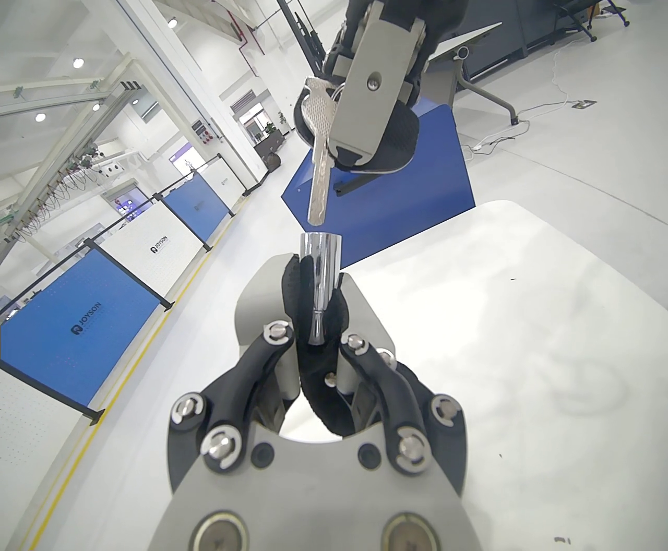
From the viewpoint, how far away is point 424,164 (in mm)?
529

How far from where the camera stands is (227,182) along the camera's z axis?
18.564 ft

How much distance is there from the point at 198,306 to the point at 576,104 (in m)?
3.801

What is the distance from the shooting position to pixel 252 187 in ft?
21.329

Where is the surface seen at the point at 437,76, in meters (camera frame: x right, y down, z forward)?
(0.929, -1.602, 1.873)

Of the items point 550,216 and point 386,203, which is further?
point 550,216

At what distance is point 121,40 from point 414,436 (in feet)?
21.687

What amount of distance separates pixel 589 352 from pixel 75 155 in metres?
7.596

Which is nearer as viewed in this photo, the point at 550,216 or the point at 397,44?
the point at 397,44

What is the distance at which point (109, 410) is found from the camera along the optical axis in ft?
7.019

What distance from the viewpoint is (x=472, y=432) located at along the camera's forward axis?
0.870ft

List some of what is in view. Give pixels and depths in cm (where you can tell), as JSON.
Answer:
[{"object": "key", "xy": [318, 177]}, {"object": "chrome lock", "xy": [321, 260], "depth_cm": 11.0}]

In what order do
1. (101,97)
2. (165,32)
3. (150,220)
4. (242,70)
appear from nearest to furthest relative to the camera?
1. (150,220)
2. (165,32)
3. (101,97)
4. (242,70)

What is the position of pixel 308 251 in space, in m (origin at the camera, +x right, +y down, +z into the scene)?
(-0.005, -0.013, 0.113)

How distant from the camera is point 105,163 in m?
5.077

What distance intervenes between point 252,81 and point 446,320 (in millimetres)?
7960

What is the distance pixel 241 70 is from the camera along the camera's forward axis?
19.682 feet

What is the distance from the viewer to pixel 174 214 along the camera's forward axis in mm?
3937
